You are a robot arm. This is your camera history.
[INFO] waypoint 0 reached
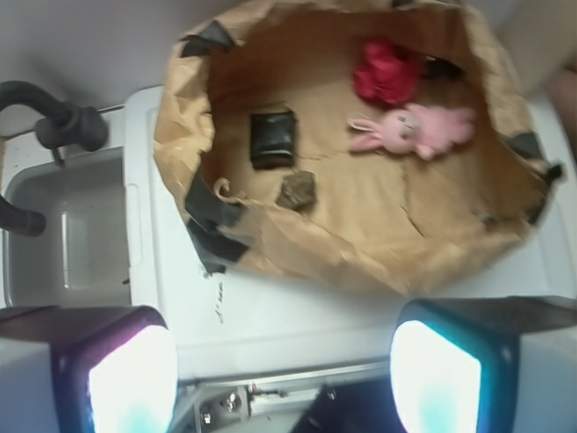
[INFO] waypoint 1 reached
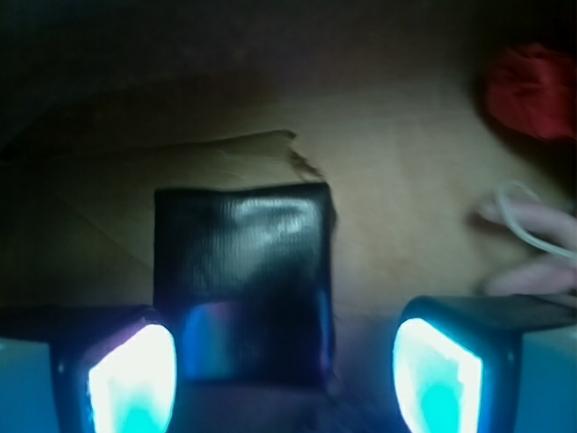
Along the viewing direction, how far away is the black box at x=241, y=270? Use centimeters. 6.9
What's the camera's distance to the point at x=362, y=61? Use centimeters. 10.1
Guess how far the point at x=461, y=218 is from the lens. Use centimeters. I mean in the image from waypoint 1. 10.0
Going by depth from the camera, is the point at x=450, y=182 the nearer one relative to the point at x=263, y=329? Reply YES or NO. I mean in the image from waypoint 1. NO.
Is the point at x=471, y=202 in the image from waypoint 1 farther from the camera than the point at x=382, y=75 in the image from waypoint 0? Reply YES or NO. NO.
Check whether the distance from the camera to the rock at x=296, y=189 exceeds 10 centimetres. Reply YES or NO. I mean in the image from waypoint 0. YES.
